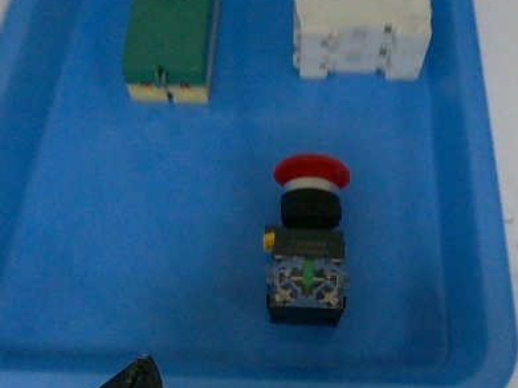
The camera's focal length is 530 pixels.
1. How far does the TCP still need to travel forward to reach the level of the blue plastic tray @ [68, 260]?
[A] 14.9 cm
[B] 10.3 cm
A
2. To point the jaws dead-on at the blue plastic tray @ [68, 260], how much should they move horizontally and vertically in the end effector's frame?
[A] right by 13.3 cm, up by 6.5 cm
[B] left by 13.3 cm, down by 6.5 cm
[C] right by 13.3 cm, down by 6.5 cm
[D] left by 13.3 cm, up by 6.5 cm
B
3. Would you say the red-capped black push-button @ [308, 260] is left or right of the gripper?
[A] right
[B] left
B
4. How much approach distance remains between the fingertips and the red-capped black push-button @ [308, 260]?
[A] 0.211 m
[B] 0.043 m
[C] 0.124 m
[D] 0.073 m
C
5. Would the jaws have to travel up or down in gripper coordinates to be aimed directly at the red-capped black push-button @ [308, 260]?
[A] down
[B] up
A
